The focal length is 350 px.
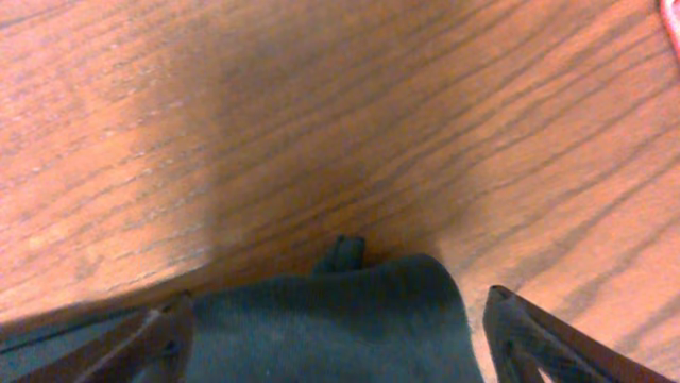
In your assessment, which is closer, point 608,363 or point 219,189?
point 608,363

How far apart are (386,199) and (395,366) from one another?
56mm

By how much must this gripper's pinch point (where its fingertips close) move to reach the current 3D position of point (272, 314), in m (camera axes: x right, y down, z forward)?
(-0.021, 0.005, 0.016)

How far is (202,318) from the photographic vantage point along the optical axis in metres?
0.12

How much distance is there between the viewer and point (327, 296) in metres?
0.11

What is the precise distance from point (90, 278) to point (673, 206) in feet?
0.71

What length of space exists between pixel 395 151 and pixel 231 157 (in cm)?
5.9

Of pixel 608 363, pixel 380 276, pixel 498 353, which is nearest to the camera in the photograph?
pixel 608 363

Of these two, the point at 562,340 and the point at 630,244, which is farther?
the point at 630,244

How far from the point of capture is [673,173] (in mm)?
125

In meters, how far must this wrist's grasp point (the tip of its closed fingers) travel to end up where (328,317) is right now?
0.01

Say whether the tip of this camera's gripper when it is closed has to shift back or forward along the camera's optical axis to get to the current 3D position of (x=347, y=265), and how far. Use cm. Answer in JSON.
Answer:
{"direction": "forward", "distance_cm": 2.9}

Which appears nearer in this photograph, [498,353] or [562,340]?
[562,340]

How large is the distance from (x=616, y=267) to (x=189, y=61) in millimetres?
173

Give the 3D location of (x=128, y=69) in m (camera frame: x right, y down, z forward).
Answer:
(-0.075, -0.043, 0.123)

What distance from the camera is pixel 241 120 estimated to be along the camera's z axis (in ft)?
0.41

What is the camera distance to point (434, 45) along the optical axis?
0.401ft

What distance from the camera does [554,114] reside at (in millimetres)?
124

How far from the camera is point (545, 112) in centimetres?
12.4

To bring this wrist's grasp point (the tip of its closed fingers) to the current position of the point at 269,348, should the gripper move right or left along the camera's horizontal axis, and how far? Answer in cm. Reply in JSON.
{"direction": "left", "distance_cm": 2.2}

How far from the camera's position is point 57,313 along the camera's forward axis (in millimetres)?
127

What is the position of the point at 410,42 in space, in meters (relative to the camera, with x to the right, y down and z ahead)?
(0.026, -0.053, 0.122)

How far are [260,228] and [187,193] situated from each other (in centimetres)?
2.9

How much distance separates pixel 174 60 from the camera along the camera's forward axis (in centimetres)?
12.3

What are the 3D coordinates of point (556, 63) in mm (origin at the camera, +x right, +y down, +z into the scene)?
(79, -46, 123)

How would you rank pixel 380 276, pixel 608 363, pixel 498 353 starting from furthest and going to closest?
pixel 380 276 > pixel 498 353 > pixel 608 363
